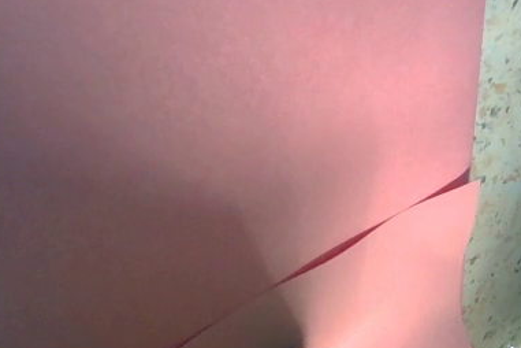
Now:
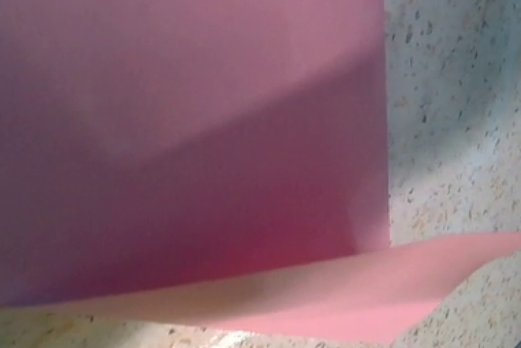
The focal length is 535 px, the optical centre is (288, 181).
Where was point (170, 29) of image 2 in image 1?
[212, 198]
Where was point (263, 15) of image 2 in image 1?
[335, 142]
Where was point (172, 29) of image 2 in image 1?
[216, 197]
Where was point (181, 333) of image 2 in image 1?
out of view
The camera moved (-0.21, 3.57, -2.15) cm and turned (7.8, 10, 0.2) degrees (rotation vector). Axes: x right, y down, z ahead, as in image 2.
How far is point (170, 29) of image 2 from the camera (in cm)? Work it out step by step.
In image 1: (212, 198)
Lens distortion: small
Without the rotation = (212, 198) rotated by (-7.8, -10, -0.2) degrees = (112, 275)
Parallax in y = 275 - 29 = 246 px
Pixels from centre = 275 - 181 = 94 px
Depth = (focal length × move down - pixels from centre × move ahead) / parallax = (535 × 3.57 - 94 × (-2.15)) / 246 = (1909.95 - (-202.1)) / 246 = 2112.05 / 246 = 8.6 cm
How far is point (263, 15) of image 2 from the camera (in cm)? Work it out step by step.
In image 1: (335, 142)
Lens distortion: small
Without the rotation = (335, 142) rotated by (-7.8, -10, -0.2) degrees = (241, 215)
Parallax in y = 215 - 15 = 200 px
Pixels from centre = 215 - 181 = 34 px
Depth = (focal length × move down - pixels from centre × move ahead) / parallax = (535 × 3.57 - 34 × (-2.15)) / 200 = (1909.95 - (-73.1)) / 200 = 1983.05 / 200 = 9.9 cm
